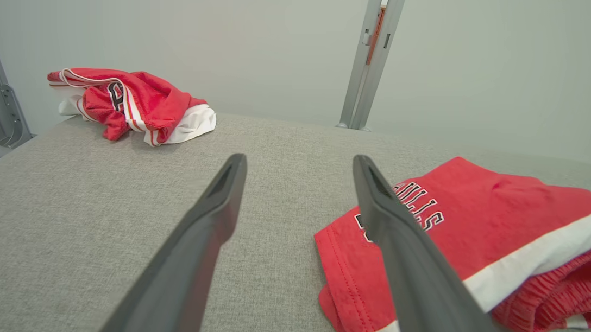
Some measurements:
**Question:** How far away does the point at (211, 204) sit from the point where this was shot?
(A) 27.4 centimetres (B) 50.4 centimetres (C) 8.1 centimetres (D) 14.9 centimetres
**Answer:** (C) 8.1 centimetres

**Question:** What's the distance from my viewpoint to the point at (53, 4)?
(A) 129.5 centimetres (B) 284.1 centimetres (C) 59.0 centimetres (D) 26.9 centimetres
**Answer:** (C) 59.0 centimetres

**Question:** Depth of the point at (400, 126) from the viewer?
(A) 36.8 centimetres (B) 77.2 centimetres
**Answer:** (B) 77.2 centimetres

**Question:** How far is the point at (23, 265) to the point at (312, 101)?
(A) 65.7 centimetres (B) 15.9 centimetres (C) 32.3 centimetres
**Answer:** (A) 65.7 centimetres

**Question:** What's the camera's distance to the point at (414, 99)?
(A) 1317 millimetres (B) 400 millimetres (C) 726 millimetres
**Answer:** (C) 726 millimetres

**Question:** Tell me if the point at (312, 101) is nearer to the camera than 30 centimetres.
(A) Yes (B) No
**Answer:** (B) No

